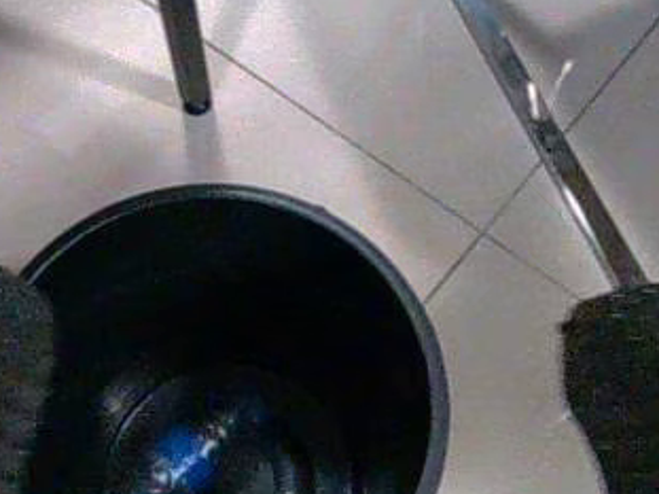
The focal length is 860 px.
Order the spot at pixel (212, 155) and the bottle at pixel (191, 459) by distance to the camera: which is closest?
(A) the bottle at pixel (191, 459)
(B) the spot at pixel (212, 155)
(A) the bottle at pixel (191, 459)
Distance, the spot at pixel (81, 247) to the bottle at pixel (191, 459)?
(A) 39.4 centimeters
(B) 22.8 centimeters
(B) 22.8 centimeters
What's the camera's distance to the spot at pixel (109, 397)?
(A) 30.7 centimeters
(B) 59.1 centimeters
(B) 59.1 centimeters
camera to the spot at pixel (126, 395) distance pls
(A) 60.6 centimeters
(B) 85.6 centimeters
(A) 60.6 centimeters
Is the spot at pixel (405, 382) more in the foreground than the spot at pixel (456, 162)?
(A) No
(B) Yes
(B) Yes
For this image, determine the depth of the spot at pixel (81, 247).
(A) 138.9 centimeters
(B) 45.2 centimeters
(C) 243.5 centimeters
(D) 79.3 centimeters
(B) 45.2 centimeters
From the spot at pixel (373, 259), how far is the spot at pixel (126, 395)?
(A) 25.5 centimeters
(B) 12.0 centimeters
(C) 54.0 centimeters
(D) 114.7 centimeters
(A) 25.5 centimeters
